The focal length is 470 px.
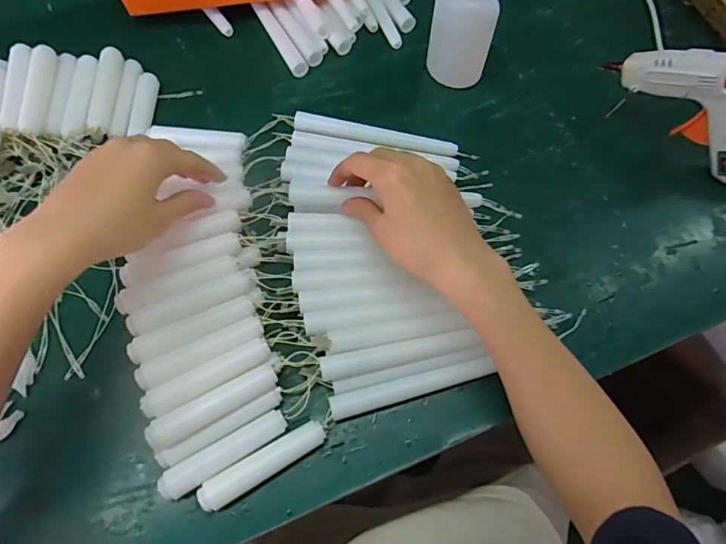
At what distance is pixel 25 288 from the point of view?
260mm

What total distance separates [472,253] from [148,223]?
20.9cm

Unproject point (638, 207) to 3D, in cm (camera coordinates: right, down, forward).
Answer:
(24.0, -5.6, 41.0)

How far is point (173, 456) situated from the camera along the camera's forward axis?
31.3cm

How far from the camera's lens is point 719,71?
13.93 inches

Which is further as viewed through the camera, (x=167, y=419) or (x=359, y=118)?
(x=359, y=118)

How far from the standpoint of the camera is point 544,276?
0.378m

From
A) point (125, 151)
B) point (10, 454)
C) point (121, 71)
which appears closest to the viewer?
point (125, 151)

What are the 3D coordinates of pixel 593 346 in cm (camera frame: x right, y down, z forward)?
(17.3, 5.6, 35.3)

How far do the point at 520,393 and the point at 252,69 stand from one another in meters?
0.398

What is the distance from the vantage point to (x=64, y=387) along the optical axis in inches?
13.79

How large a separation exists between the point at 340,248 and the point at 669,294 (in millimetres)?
258

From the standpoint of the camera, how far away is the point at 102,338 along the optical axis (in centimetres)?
36.5

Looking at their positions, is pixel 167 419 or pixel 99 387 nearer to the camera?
pixel 167 419

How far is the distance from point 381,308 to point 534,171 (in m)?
0.195

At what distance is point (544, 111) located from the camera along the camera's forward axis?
447mm

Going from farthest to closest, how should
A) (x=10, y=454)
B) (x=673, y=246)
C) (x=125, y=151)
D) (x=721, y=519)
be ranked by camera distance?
(x=721, y=519)
(x=673, y=246)
(x=10, y=454)
(x=125, y=151)

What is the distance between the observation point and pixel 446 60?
1.429 feet

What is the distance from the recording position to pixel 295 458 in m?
0.320

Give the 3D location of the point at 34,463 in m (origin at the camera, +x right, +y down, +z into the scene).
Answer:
(-0.234, 0.137, 0.332)

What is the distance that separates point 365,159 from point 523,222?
0.514 feet

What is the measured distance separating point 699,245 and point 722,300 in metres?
0.051

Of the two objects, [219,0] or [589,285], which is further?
[219,0]
